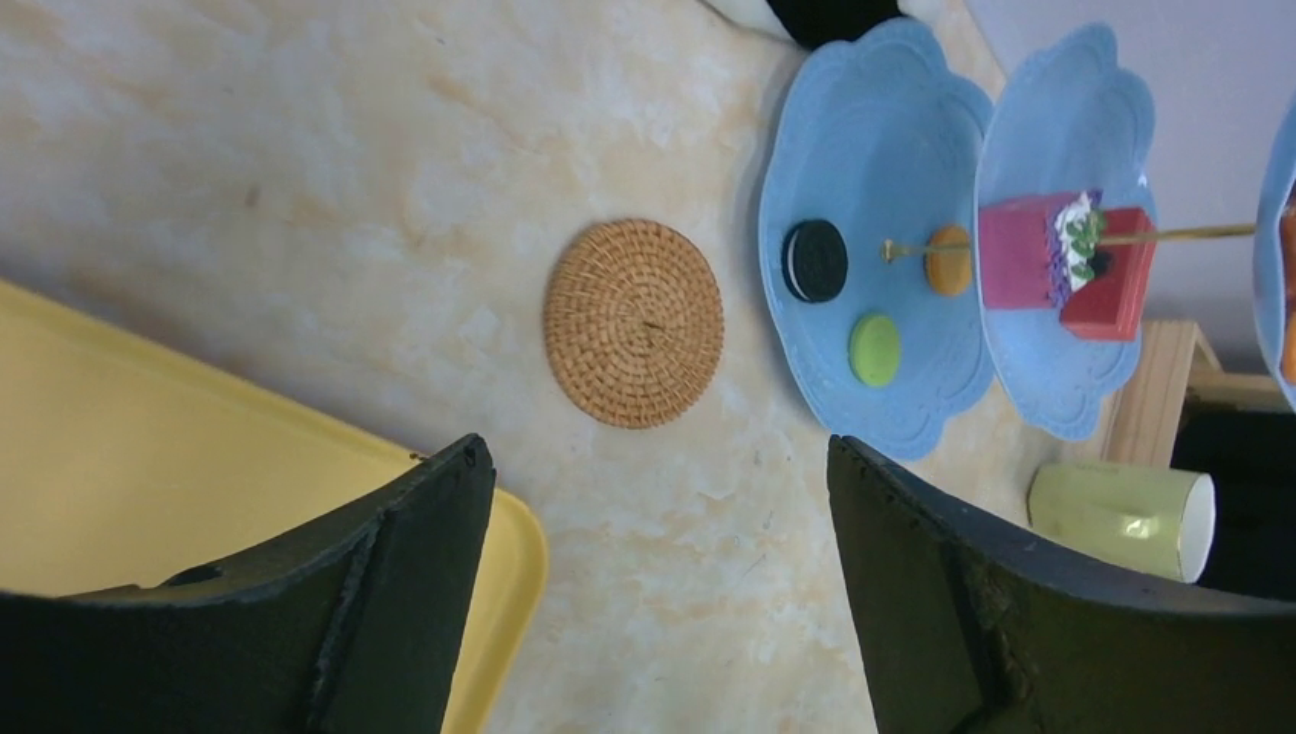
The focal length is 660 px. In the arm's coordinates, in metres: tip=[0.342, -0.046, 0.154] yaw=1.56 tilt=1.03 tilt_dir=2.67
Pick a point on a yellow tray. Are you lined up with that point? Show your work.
Yellow tray: at (168, 465)
Spot straight below the gripper: (449, 416)
Offset right in the picture ≈ -0.091 m
Offset up in the picture ≈ -0.012 m
Picture right, in the arm's axes = (cos(yaw), sin(yaw)) = (cos(1.56), sin(1.56)) = (0.011, 1.000)
Picture up, in the arm's axes = (-sin(yaw), cos(yaw)) = (-1.000, 0.011)
Move = offset right × picture right + offset up × picture up = -0.091 × (0.011, 1.000) + (-0.012) × (-1.000, 0.011) = (0.011, -0.091) m
Target = tip + move = (0.342, -0.046) + (0.011, -0.091) = (0.353, -0.137) m
Distance to move = √(0.011² + (-0.091)²) = 0.092 m
Lined up (within 0.02 m)? 0.092 ≥ 0.02, so no
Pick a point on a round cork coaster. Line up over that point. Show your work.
Round cork coaster: at (631, 298)
Spot straight below the gripper: (449, 416)
Offset right in the picture ≈ 0.081 m
Offset up in the picture ≈ 0.051 m
Picture right, in the arm's axes = (cos(yaw), sin(yaw)) = (cos(1.56), sin(1.56)) = (0.011, 1.000)
Picture up, in the arm's axes = (-sin(yaw), cos(yaw)) = (-1.000, 0.011)
Move = offset right × picture right + offset up × picture up = 0.081 × (0.011, 1.000) + 0.051 × (-1.000, 0.011) = (-0.050, 0.082) m
Target = tip + move = (0.342, -0.046) + (-0.050, 0.082) = (0.292, 0.036) m
Distance to move = √((-0.050)² + 0.082²) = 0.096 m
Lined up before the move (within 0.02 m)? 0.096 ≥ 0.02, so no
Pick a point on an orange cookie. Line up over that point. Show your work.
Orange cookie: at (946, 266)
Spot straight below the gripper: (449, 416)
Offset right in the picture ≈ 0.328 m
Offset up in the picture ≈ 0.089 m
Picture right, in the arm's axes = (cos(yaw), sin(yaw)) = (cos(1.56), sin(1.56)) = (0.011, 1.000)
Picture up, in the arm's axes = (-sin(yaw), cos(yaw)) = (-1.000, 0.011)
Move = offset right × picture right + offset up × picture up = 0.328 × (0.011, 1.000) + 0.089 × (-1.000, 0.011) = (-0.085, 0.329) m
Target = tip + move = (0.342, -0.046) + (-0.085, 0.329) = (0.257, 0.283) m
Distance to move = √((-0.085)² + 0.329²) = 0.340 m
Lined up before the move (within 0.02 m)? 0.340 ≥ 0.02, so no
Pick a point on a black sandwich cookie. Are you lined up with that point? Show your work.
Black sandwich cookie: at (812, 243)
Spot straight below the gripper: (449, 416)
Offset right in the picture ≈ 0.192 m
Offset up in the picture ≈ 0.087 m
Picture right, in the arm's axes = (cos(yaw), sin(yaw)) = (cos(1.56), sin(1.56)) = (0.011, 1.000)
Picture up, in the arm's axes = (-sin(yaw), cos(yaw)) = (-1.000, 0.011)
Move = offset right × picture right + offset up × picture up = 0.192 × (0.011, 1.000) + 0.087 × (-1.000, 0.011) = (-0.085, 0.193) m
Target = tip + move = (0.342, -0.046) + (-0.085, 0.193) = (0.257, 0.147) m
Distance to move = √((-0.085)² + 0.193²) = 0.211 m
Lined up (within 0.02 m)? 0.211 ≥ 0.02, so no
